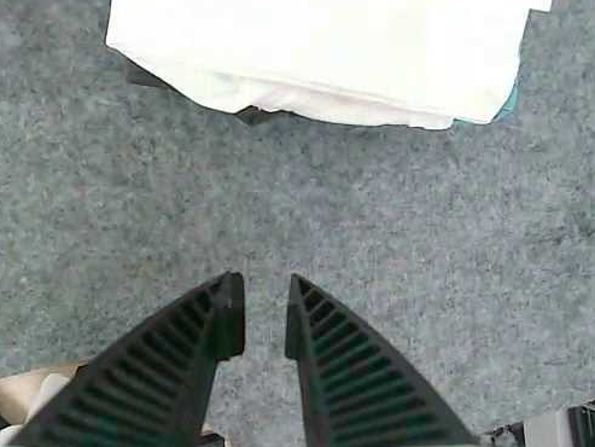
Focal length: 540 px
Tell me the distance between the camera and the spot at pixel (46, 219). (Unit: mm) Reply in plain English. Roughly 236 mm.
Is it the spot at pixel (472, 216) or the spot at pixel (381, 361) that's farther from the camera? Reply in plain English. The spot at pixel (472, 216).
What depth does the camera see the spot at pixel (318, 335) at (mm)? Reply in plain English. About 107 mm.
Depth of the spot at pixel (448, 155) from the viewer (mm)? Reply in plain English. That's 272 mm.
